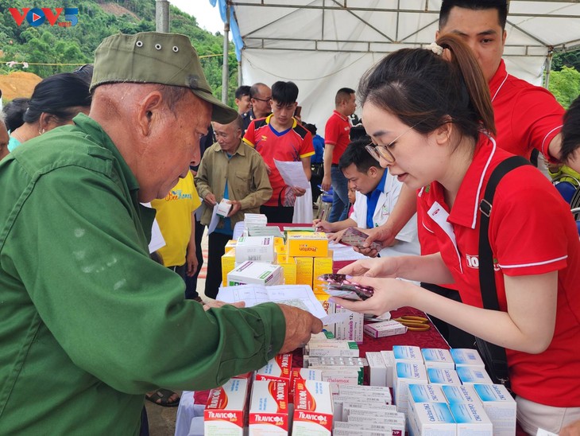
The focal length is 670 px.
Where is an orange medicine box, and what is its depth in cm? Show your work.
Pixel: (268, 408)
Edge pixels: (266, 435), (291, 355)
Apparent size = √((291 − 266)² + (435 − 355)²) = 84 px
Real size ≈ 14.4 cm
Depth = focal length × real size / apparent size = 670 × 14.4 / 84 = 114.9 cm
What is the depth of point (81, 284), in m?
0.977
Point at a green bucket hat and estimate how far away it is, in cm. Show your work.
Pixel: (156, 65)
Edge pixels: (98, 46), (237, 113)
Apparent size = √((237 − 98)² + (113 − 46)²) = 154 px
Real size ≈ 27.1 cm
Depth = focal length × real size / apparent size = 670 × 27.1 / 154 = 117.9 cm
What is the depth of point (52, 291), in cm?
98.8
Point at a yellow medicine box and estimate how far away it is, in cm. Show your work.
Pixel: (320, 270)
Edge pixels: (315, 293), (329, 250)
Apparent size = √((329 − 315)² + (293 − 250)²) = 45 px
Real size ≈ 13.0 cm
Depth = focal length × real size / apparent size = 670 × 13.0 / 45 = 193.6 cm
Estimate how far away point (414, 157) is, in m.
1.334
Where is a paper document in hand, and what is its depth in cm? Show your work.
Pixel: (274, 296)
Edge pixels: (219, 290), (319, 301)
Apparent size = √((319 − 219)² + (301 − 290)²) = 101 px
Real size ≈ 24.9 cm
Depth = focal length × real size / apparent size = 670 × 24.9 / 101 = 165.2 cm
